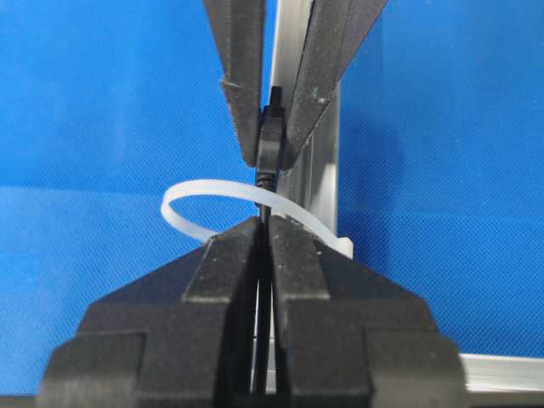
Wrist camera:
What's the distance from my viewpoint to the spot at pixel (x=443, y=320)?
[A] 0.21m
[B] 0.34m
-> A
is the spot at pixel (x=76, y=190) closer than 0.55m to the camera
[A] Yes
[B] No
-> A
Depth difference? the spot at pixel (x=359, y=130) vs. the spot at pixel (x=368, y=343).
[A] 0.18m
[B] 0.39m
-> A
quick q: the spot at pixel (x=275, y=118) under 0.07m from the cam?
[A] No
[B] Yes
-> A
Which one is more in the foreground, the spot at pixel (x=194, y=371) or the spot at pixel (x=452, y=222)?
[A] the spot at pixel (x=452, y=222)
[B] the spot at pixel (x=194, y=371)
-> B
